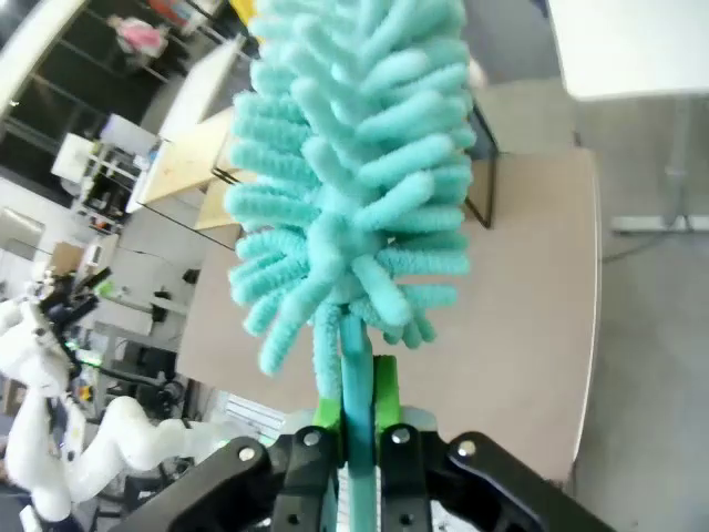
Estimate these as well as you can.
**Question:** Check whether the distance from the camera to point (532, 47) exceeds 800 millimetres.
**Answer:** Yes

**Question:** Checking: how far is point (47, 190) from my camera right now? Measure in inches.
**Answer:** 191.0 inches

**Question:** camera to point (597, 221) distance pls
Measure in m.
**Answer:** 0.607 metres

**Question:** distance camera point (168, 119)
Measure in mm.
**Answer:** 2342 millimetres

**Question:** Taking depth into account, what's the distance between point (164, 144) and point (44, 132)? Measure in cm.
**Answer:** 577.8 centimetres

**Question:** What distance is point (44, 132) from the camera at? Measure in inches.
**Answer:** 179.3 inches

